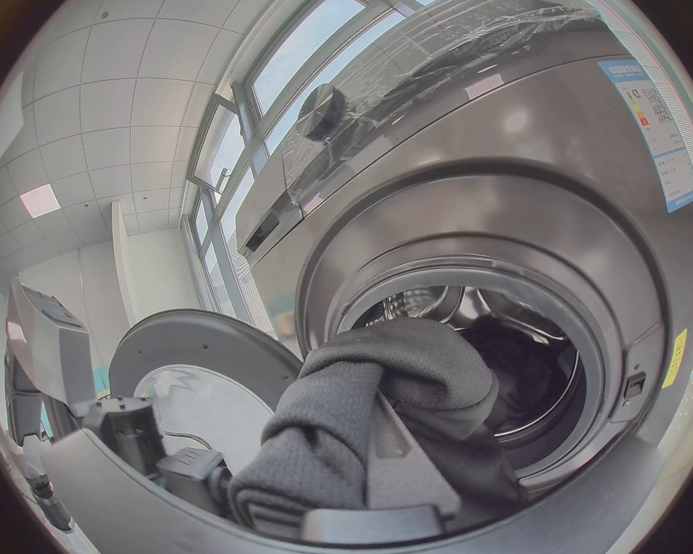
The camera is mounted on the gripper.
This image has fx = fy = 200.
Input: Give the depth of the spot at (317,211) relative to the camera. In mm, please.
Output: 200 millimeters, roughly.
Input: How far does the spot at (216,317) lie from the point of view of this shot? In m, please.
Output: Estimated at 0.261 meters.
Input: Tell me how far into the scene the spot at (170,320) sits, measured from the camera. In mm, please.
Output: Roughly 231 millimeters from the viewpoint.
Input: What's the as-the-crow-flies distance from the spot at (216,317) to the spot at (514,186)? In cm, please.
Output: 36.8 centimeters
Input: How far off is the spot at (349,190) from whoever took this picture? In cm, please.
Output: The spot at (349,190) sits about 16.9 centimeters away.
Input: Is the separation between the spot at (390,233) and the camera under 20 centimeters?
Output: Yes.
